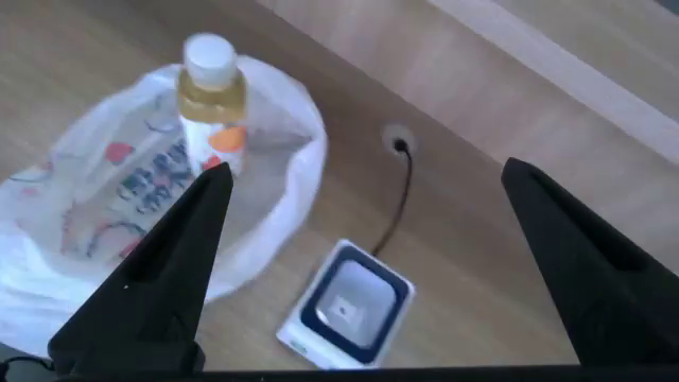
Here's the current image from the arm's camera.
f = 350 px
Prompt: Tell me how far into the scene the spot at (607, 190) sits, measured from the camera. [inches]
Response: ~19.8in.

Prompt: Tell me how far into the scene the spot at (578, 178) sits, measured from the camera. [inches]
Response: ~20.2in.

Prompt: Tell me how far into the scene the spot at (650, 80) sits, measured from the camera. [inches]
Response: ~11.3in.

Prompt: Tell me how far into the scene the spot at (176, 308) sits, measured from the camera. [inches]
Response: ~3.0in.

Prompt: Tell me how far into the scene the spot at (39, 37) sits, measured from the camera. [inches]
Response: ~17.0in.

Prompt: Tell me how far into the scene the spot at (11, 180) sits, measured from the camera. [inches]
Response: ~12.0in.

